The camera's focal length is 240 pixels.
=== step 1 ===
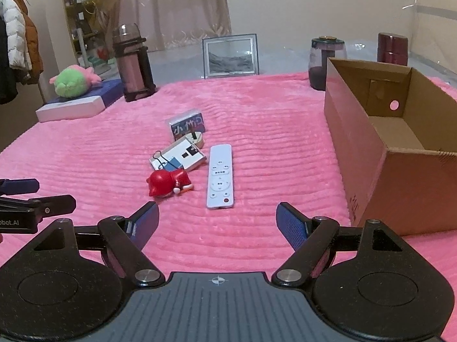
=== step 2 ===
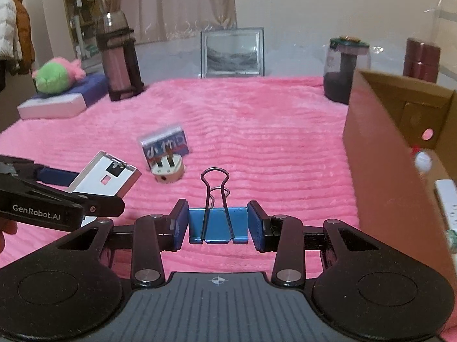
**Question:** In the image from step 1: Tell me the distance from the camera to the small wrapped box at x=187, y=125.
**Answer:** around 0.509 m

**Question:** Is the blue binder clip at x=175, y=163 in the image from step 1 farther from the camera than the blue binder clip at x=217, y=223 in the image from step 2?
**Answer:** yes

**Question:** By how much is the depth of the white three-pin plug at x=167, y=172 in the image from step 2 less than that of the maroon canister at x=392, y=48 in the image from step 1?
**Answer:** 0.199 m

